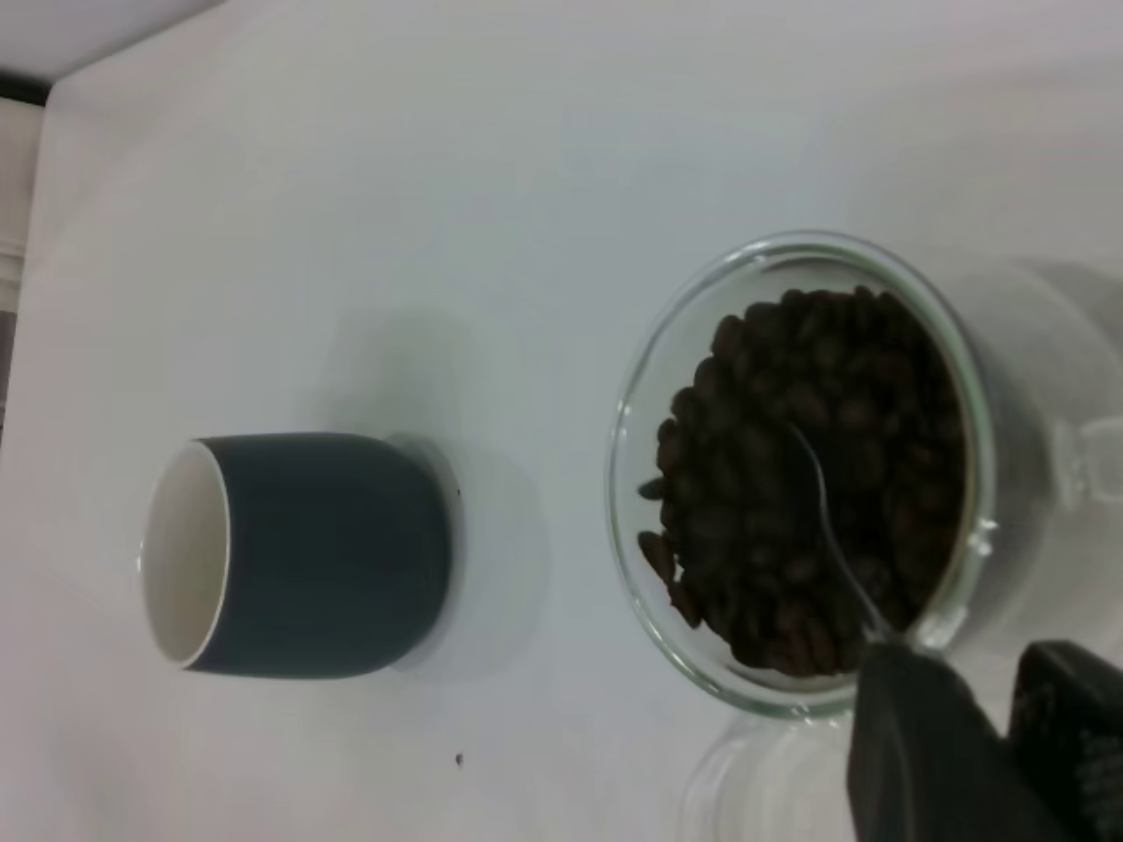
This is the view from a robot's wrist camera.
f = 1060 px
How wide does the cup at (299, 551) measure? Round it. Around 0.11 m across.
